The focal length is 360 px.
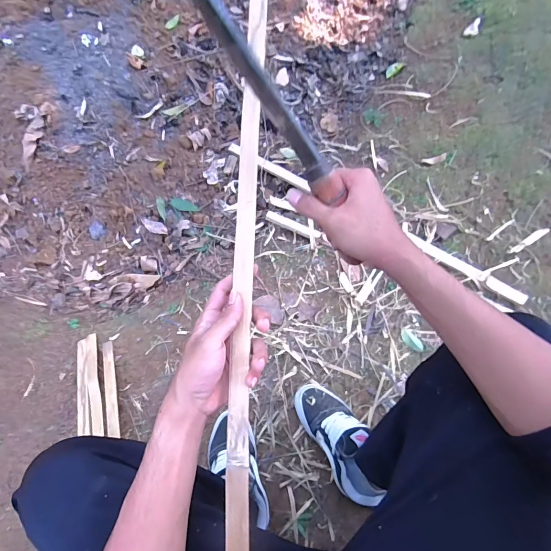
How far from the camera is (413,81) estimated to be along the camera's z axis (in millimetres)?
1268

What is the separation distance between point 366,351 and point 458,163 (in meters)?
0.61

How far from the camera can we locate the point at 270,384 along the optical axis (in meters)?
0.82

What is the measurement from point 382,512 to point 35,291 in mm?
1066

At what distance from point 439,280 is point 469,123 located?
98.2cm

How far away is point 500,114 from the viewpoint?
1176 millimetres

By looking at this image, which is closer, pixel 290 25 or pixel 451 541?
pixel 451 541

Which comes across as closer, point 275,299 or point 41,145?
point 275,299

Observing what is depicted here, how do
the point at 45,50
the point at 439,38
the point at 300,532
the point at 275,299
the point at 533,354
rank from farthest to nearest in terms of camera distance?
the point at 439,38
the point at 45,50
the point at 275,299
the point at 300,532
the point at 533,354

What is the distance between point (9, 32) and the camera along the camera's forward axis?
4.220 feet

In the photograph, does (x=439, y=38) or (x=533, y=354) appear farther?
(x=439, y=38)

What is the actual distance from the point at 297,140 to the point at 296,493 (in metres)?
0.70

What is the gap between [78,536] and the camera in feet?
1.04

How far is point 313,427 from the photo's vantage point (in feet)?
2.42

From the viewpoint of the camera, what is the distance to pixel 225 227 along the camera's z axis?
1092 mm

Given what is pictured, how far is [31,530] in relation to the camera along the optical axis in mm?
321

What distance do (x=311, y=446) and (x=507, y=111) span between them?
3.607 feet

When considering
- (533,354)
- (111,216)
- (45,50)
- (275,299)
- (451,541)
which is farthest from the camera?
(45,50)

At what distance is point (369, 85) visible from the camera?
1.31 m

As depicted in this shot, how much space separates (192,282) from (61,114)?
701 millimetres

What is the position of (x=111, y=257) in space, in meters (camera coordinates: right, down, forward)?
(-0.501, -0.046, 1.064)

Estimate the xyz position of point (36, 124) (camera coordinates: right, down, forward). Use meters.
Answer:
(-0.744, -0.456, 1.129)

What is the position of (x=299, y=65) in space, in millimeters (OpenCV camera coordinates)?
(72, -690, 1351)
